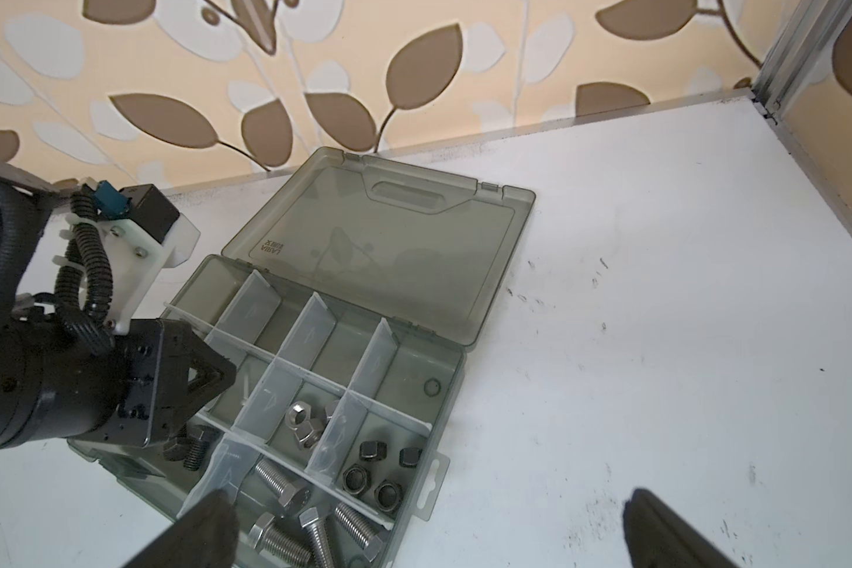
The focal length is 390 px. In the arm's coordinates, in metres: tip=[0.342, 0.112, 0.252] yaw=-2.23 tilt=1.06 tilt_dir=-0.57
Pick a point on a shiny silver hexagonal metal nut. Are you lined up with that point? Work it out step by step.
Shiny silver hexagonal metal nut: pixel (301, 432)
Going straight down, the gripper lands at: (477, 549)
Offset right in the image ≈ -0.142 m
Offset up in the image ≈ 0.080 m
Image right, in the arm's axes = (cos(yaw), sin(yaw)) = (cos(-2.23), sin(-2.23)) = (-0.612, -0.790)
Image up, in the arm's axes = (-sin(yaw), cos(yaw)) = (0.790, -0.612)
Move = offset right · image right + offset up · image up = -0.142 · (-0.612, -0.790) + 0.080 · (0.790, -0.612) = (0.150, 0.063) m
New position = tip + move = (0.342, 0.112) + (0.150, 0.063) = (0.492, 0.175) m
Distance to move = √(0.150² + 0.063²) = 0.163 m
Lined up (within 0.02 m)? 0.163 ≥ 0.02, so no
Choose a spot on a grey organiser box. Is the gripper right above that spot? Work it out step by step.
Grey organiser box: pixel (329, 322)
Going straight down, the gripper lands at: (477, 549)
Offset right in the image ≈ -0.132 m
Offset up in the image ≈ 0.181 m
Image right, in the arm's axes = (cos(yaw), sin(yaw)) = (cos(-2.23), sin(-2.23)) = (-0.612, -0.790)
Image up, in the arm's axes = (-sin(yaw), cos(yaw)) = (0.790, -0.612)
Move = offset right · image right + offset up · image up = -0.132 · (-0.612, -0.790) + 0.181 · (0.790, -0.612) = (0.224, -0.006) m
New position = tip + move = (0.342, 0.112) + (0.224, -0.006) = (0.566, 0.106) m
Distance to move = √(0.224² + (-0.006)²) = 0.224 m
Lined up (within 0.02 m)? 0.224 ≥ 0.02, so no
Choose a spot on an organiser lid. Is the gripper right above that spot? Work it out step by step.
Organiser lid: pixel (399, 237)
Going straight down, the gripper lands at: (477, 549)
Offset right in the image ≈ -0.066 m
Offset up in the image ≈ 0.281 m
Image right, in the arm's axes = (cos(yaw), sin(yaw)) = (cos(-2.23), sin(-2.23)) = (-0.612, -0.790)
Image up, in the arm's axes = (-sin(yaw), cos(yaw)) = (0.790, -0.612)
Move = offset right · image right + offset up · image up = -0.066 · (-0.612, -0.790) + 0.281 · (0.790, -0.612) = (0.262, -0.120) m
New position = tip + move = (0.342, 0.112) + (0.262, -0.120) = (0.604, -0.008) m
Distance to move = √(0.262² + (-0.120)²) = 0.288 m
Lined up (within 0.02 m)? 0.288 ≥ 0.02, so no
